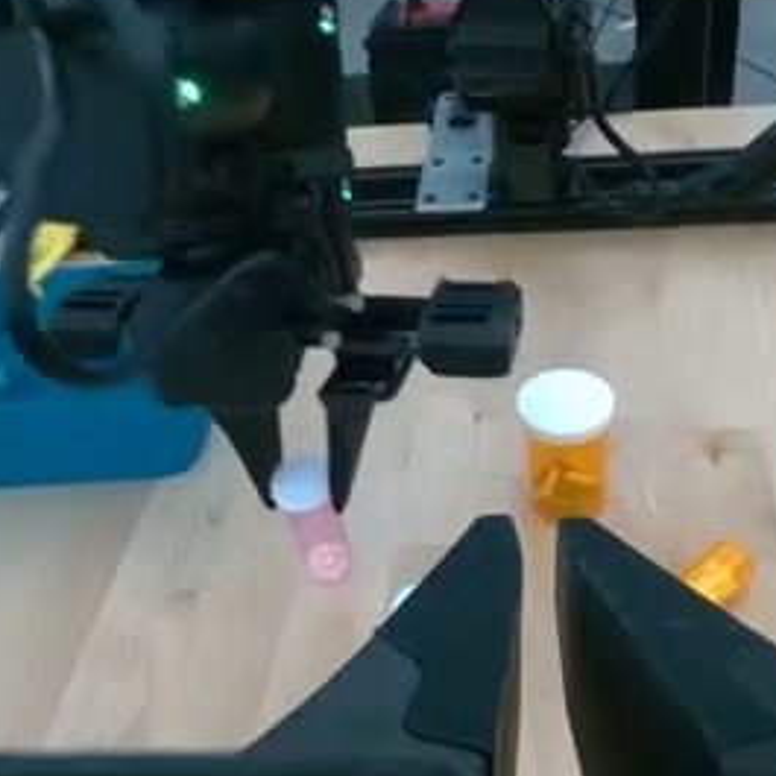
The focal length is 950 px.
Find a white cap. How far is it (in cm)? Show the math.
Position in the image: (566, 399)
Edge pixels: (516, 405), (613, 405)
Size in the image = 613 - 516 = 97 px
Physical size: about 4.4 cm
Distance from the camera = focal length * physical size / size in the image = 950 * 4.4 / 97 = 43.1 cm
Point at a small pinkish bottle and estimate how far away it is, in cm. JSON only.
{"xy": [300, 487], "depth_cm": 39.6}
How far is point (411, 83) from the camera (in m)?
2.104
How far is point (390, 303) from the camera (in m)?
0.364
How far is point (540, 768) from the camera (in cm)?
37.6
